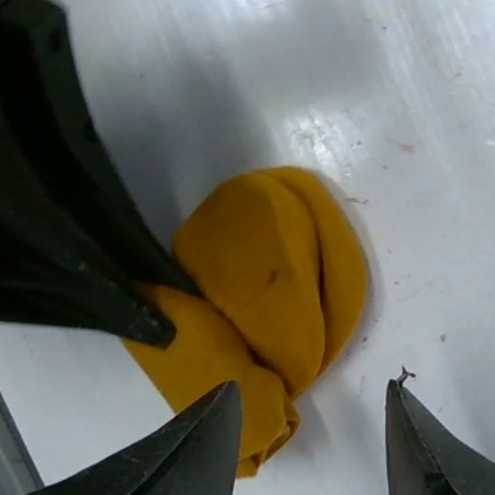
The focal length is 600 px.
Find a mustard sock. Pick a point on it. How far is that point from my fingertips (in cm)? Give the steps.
Where the fingertips would meet: pixel (310, 398), depth: about 14.9 cm
Mustard sock: pixel (270, 252), depth: about 23.4 cm
Forward = object depth - fingertip depth = 23.4 - 14.9 = 8.5 cm
Right of the fingertips: about -1.9 cm
Down from the fingertips: about -4.7 cm
Distance = sqrt(forward^2 + right^2 + down^2) = sqrt(8.5^2 + (-1.9)^2 + (-4.7)^2) = 9.9 cm
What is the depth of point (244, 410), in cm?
22.3
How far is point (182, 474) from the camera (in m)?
0.095
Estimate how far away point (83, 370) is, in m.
0.297
